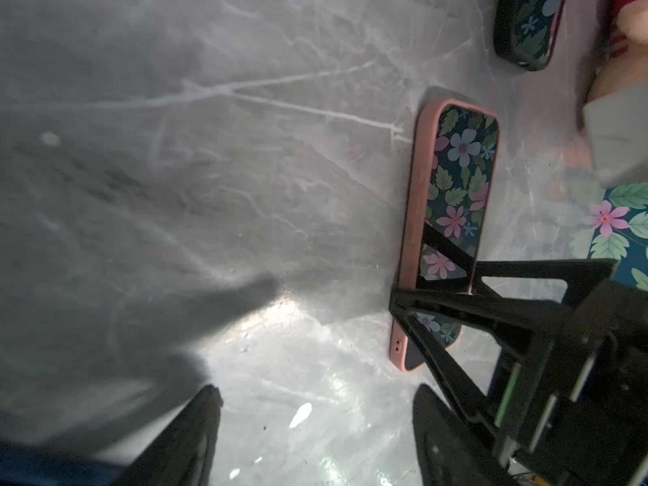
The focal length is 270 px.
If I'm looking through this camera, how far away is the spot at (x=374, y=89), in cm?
11.9cm

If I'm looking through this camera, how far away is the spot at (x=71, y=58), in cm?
6.3cm

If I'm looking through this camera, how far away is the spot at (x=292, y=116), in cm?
9.9cm

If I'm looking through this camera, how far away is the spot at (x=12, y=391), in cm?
6.8cm

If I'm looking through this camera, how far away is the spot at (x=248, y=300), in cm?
10.4cm

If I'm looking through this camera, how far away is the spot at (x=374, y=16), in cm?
11.2cm

